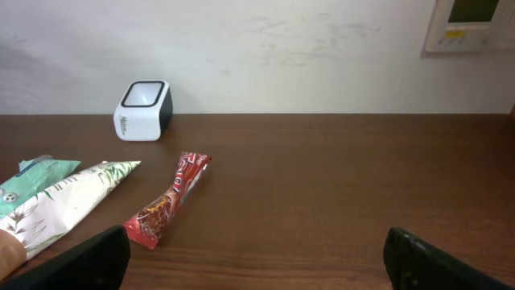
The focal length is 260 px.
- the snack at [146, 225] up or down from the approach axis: down
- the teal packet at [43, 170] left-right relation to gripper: left
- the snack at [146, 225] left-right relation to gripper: left
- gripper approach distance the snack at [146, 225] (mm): 164
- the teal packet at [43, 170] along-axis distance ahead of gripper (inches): 10.0
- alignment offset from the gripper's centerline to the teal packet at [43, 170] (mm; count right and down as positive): (-311, 121)
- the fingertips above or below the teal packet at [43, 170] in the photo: below
